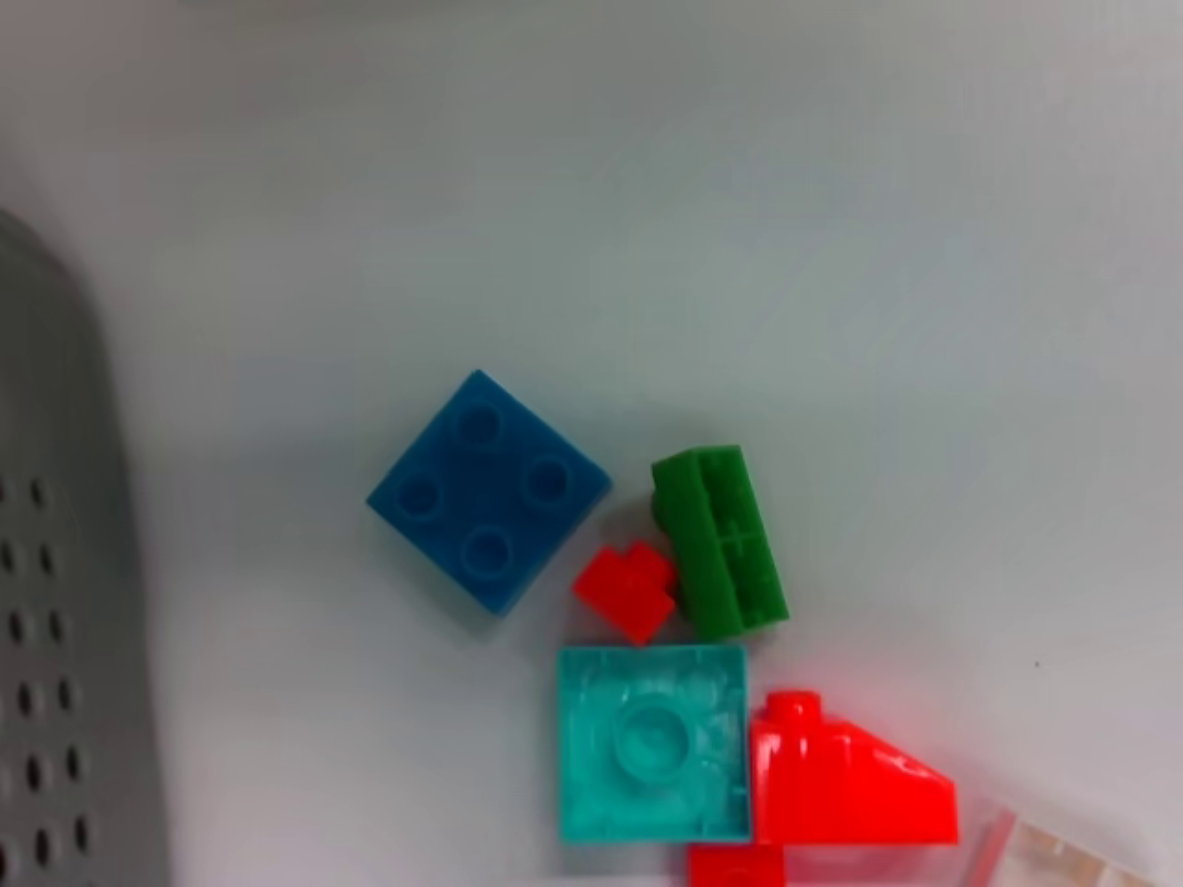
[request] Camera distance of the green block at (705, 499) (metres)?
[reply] 0.183
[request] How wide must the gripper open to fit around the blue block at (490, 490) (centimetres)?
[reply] 3.1
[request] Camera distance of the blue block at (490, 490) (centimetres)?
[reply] 19.1
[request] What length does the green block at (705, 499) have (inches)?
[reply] 1.2
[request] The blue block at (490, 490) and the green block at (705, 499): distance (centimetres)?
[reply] 3.6
